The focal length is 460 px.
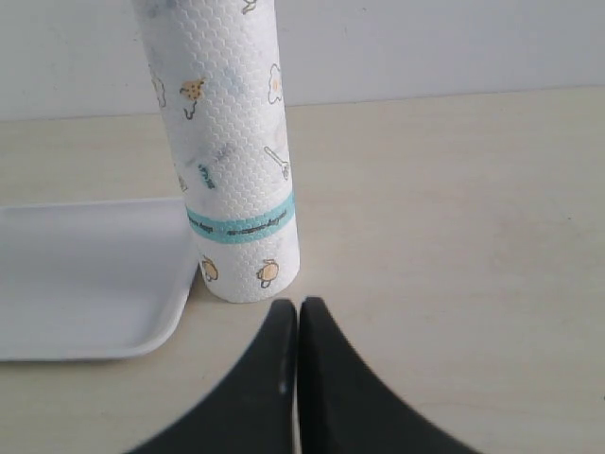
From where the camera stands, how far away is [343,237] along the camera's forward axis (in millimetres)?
418

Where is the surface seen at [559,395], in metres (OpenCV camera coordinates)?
(0.151, 0.110, 0.276)

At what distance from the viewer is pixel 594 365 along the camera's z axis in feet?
0.951

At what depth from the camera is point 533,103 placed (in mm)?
604

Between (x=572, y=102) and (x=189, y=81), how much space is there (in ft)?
1.726

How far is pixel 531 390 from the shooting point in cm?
28.1

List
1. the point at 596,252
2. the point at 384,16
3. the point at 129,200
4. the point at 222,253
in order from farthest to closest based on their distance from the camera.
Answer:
the point at 384,16, the point at 129,200, the point at 596,252, the point at 222,253

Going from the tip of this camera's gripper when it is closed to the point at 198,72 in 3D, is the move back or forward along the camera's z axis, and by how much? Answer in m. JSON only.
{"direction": "forward", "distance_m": 0.144}

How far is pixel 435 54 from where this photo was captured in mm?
624

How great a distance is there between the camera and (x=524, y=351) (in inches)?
11.93

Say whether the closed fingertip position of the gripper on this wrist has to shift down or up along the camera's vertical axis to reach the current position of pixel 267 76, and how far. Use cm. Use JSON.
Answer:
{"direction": "up", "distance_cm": 11.2}

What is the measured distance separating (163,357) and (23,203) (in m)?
0.309

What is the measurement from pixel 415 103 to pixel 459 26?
0.108 m

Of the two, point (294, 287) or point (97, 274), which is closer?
point (294, 287)

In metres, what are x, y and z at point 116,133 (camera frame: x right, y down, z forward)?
(-0.259, -0.105, 0.659)

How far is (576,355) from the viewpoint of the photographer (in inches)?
11.70

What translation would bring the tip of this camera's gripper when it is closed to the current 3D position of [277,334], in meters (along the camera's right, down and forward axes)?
(-0.004, -0.006, -0.025)

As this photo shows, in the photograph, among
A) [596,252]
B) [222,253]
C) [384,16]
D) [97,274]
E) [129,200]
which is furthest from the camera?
[384,16]

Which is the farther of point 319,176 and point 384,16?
point 384,16

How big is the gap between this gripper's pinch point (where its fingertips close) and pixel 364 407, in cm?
5.0

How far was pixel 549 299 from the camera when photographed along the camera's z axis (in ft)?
1.105

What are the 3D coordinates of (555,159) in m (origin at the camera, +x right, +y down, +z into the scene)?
(0.265, -0.051, 0.490)

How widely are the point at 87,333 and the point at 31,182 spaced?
295mm

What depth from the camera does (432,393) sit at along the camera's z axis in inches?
11.24

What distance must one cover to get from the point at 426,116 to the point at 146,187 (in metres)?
0.360

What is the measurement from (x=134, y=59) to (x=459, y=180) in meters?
0.468

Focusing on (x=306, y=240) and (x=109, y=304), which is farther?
(x=306, y=240)
